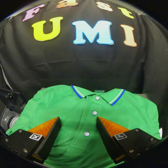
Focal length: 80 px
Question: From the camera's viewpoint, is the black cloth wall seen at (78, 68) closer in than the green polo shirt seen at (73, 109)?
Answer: no

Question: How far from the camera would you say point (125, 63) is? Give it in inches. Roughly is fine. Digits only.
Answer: 25

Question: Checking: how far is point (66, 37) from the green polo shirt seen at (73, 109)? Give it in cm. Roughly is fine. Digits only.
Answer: 67

